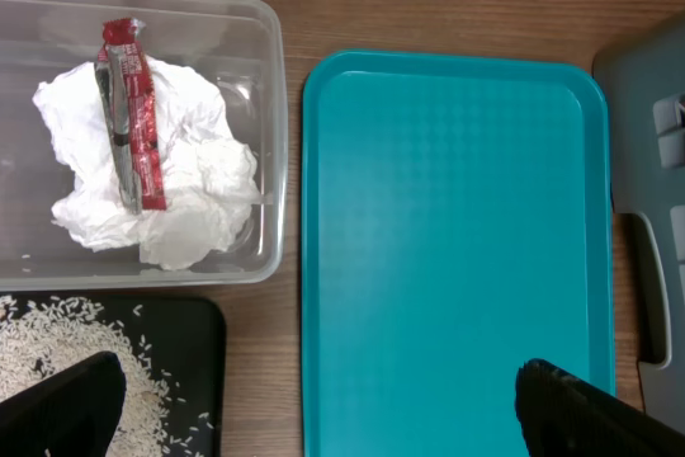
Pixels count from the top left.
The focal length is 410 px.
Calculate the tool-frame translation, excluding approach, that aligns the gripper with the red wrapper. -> I'd say 122 mm left and 63 mm up.
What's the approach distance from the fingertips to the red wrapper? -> About 204 mm.
